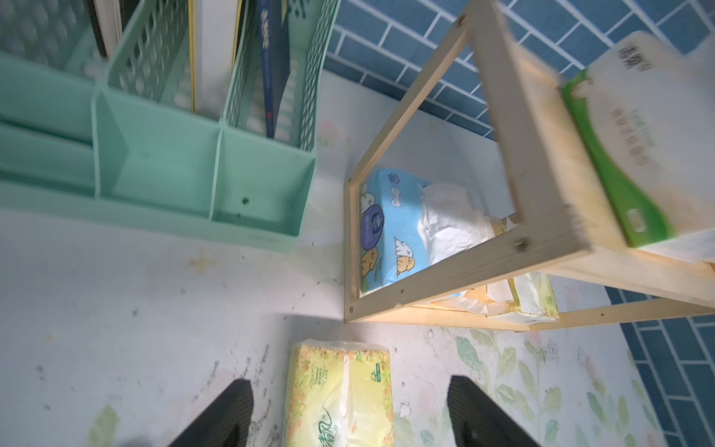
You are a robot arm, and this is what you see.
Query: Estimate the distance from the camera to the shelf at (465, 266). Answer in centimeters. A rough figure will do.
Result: 15
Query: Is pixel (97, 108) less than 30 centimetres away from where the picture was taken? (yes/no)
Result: yes
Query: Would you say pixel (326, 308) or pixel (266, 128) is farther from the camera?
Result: pixel (266, 128)
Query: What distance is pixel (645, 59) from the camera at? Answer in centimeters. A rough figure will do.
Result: 17
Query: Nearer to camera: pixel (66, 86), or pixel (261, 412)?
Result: pixel (66, 86)
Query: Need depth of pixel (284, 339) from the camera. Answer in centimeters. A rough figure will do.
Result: 26
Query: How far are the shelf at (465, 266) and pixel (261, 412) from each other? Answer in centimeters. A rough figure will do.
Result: 22
